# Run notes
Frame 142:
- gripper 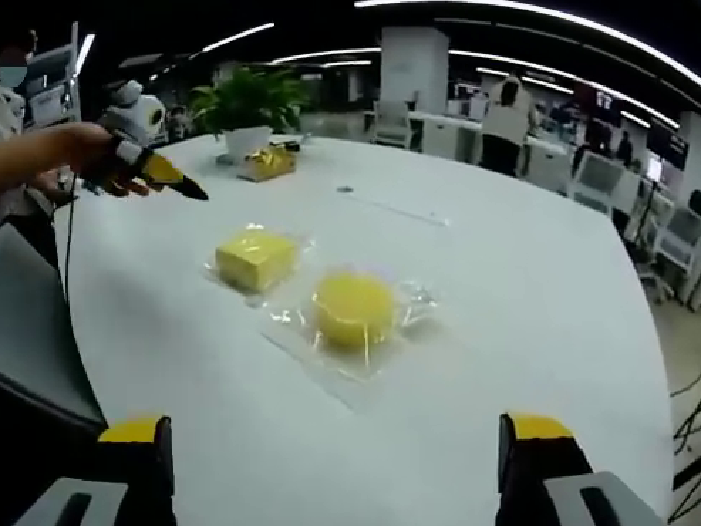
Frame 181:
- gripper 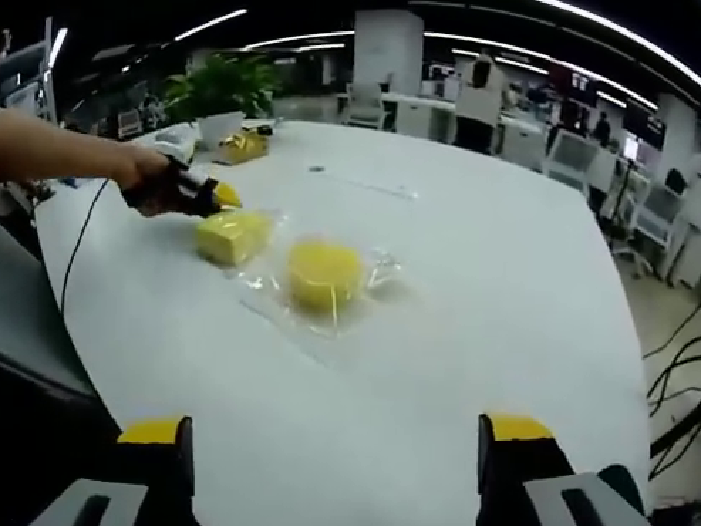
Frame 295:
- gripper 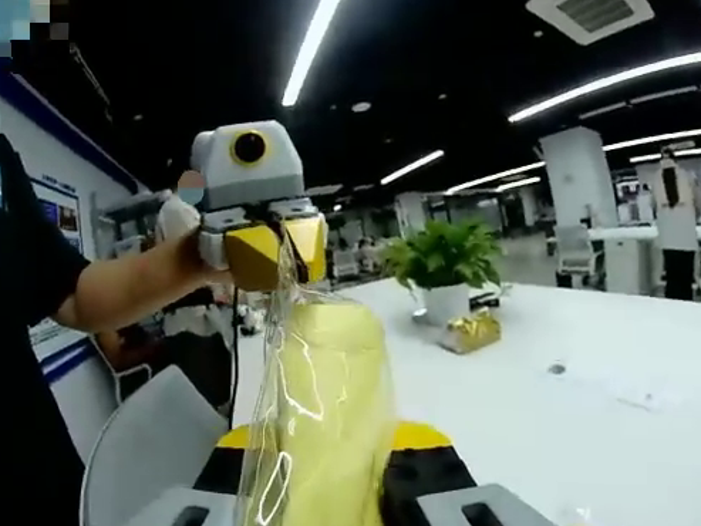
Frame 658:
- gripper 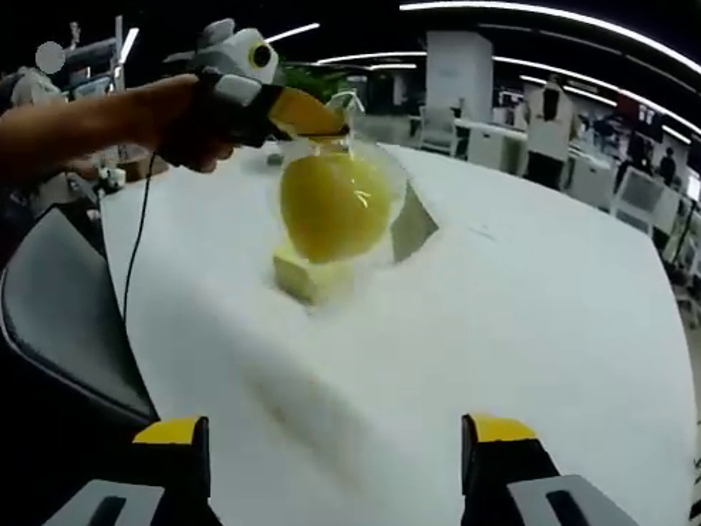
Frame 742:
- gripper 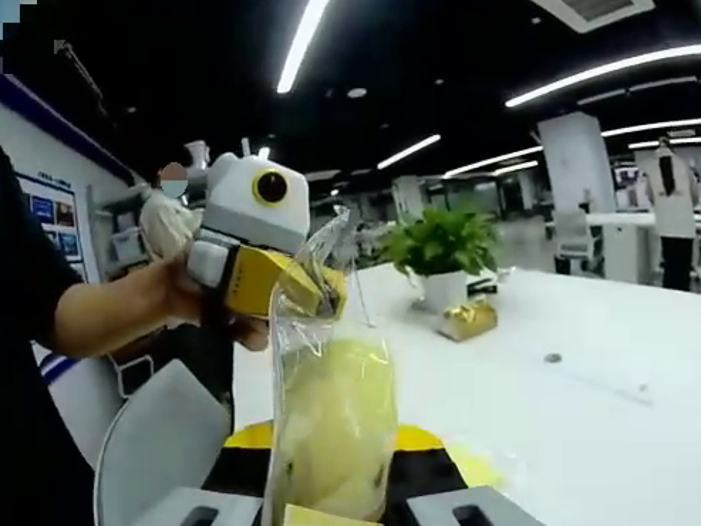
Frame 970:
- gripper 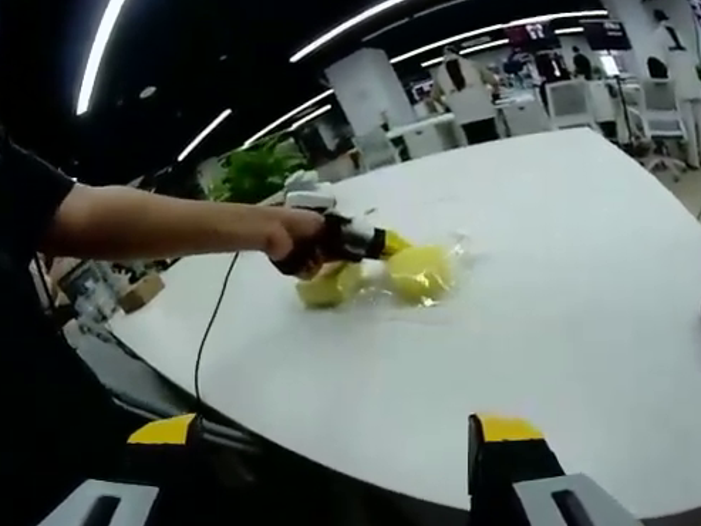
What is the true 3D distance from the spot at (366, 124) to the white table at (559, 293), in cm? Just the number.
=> 556.2
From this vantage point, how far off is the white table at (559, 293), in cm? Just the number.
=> 25.6
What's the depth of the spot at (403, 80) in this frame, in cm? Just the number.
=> 509.9
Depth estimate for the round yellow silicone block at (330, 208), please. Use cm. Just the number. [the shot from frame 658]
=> 16.8
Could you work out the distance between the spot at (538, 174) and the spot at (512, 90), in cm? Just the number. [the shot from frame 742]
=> 176.6
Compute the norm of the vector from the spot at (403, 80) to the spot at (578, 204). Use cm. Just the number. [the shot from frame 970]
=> 593.3
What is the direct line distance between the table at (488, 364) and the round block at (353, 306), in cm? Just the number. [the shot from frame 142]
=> 14.7
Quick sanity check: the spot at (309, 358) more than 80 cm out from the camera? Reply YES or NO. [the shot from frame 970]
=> NO
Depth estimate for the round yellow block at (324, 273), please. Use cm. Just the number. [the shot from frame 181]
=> 29.7
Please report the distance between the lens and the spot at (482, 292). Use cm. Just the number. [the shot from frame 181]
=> 34.1
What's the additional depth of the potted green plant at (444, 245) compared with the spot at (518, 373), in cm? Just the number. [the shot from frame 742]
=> 33.6
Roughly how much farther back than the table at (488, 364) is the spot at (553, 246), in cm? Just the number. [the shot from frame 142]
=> 22.6
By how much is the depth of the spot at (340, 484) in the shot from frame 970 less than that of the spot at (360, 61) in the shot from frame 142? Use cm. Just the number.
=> 446.4
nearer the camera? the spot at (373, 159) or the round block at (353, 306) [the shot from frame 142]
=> round block at (353, 306)
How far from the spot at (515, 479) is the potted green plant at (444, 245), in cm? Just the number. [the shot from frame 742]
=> 63.5
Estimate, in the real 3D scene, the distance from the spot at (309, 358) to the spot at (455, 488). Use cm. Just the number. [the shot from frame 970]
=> 23.3
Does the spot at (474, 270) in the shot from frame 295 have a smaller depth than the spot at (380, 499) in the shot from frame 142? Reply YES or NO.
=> NO
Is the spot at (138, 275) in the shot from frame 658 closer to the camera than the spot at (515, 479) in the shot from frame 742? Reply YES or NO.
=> NO
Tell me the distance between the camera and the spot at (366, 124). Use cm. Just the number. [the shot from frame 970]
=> 516.7
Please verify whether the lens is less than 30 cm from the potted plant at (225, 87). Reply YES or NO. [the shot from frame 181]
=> NO
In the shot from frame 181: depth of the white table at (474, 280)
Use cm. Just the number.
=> 35.9
